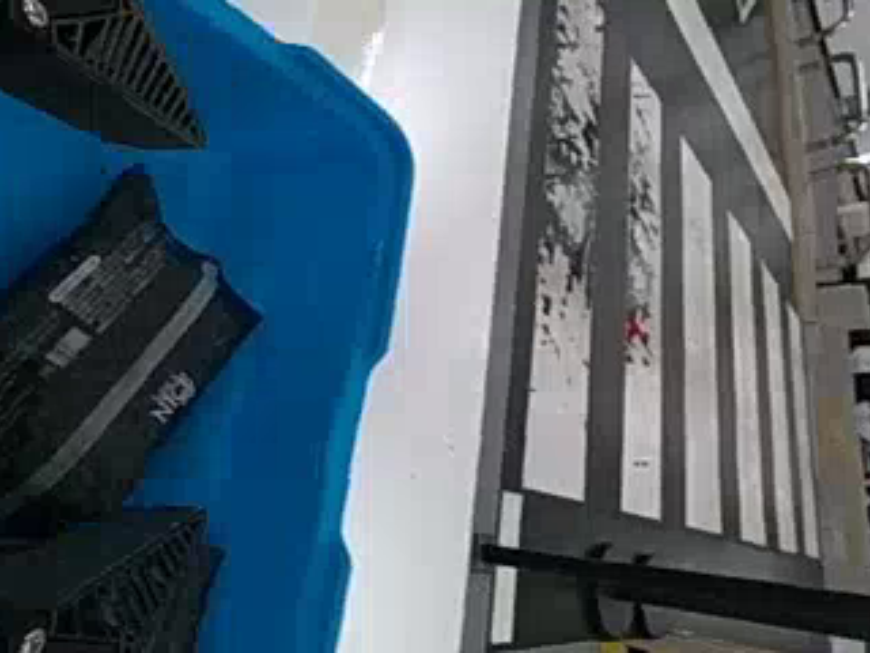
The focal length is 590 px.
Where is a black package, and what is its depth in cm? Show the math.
Location: (104, 360)
Opposite edges: (5, 292), (155, 443)
Apparent span = √((155 − 5)² + (443 − 292)²) = 213 px
Real span ≈ 7.6 cm
Depth = focal length × real span / apparent span = 590 × 7.6 / 213 = 21.1 cm
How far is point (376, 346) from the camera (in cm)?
27.0
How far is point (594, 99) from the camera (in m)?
2.594
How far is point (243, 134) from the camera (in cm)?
29.4
